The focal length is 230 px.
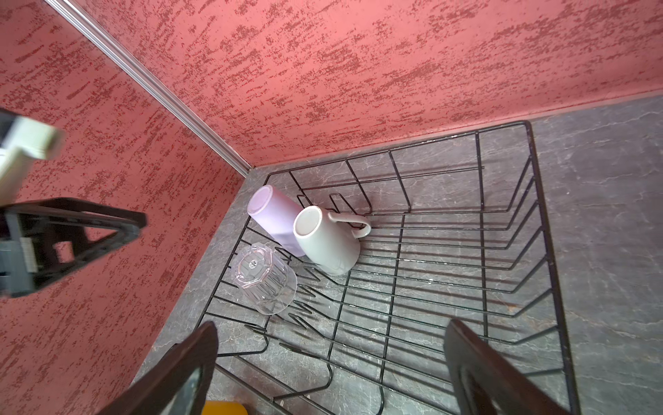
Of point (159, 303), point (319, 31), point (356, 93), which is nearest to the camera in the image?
point (319, 31)

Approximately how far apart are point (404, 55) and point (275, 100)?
1.042 feet

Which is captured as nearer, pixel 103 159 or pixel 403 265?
pixel 403 265

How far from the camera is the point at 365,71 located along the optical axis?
44.1cm

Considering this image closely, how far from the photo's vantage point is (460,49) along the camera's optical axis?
14.36 inches

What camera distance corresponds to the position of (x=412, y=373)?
294 mm

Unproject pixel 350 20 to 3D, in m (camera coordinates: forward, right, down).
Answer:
(0.379, 0.037, -0.278)

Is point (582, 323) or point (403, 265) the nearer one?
point (582, 323)

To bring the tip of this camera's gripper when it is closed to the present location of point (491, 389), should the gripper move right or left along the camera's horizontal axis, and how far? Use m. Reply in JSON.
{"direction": "right", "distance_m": 0.048}

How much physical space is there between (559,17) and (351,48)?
0.286 m

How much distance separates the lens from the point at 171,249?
2.328 feet

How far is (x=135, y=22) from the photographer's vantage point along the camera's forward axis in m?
0.526

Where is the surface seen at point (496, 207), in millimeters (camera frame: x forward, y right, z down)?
(343, 250, 6)

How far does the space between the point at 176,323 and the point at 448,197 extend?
2.317 feet

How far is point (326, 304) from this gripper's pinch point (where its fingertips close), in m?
0.330

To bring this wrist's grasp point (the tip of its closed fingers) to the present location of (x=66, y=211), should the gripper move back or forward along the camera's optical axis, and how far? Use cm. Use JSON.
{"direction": "forward", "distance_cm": 10.3}

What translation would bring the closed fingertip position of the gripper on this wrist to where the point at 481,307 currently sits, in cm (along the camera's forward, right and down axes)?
(19.6, 19.3, 7.1)

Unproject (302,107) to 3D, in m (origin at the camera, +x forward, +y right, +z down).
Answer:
(0.569, -0.061, -0.218)

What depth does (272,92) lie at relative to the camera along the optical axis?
558 mm

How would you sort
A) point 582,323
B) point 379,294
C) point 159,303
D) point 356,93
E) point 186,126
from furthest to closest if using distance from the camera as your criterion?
point 186,126
point 159,303
point 356,93
point 379,294
point 582,323

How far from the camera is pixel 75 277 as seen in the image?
549 millimetres

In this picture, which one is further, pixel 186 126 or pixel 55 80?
pixel 186 126

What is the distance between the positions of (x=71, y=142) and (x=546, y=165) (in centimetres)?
95.0

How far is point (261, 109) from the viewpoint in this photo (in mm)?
620

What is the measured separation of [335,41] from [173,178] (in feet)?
1.999

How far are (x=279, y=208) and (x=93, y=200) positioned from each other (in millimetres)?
530

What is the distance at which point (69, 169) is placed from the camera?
0.544m
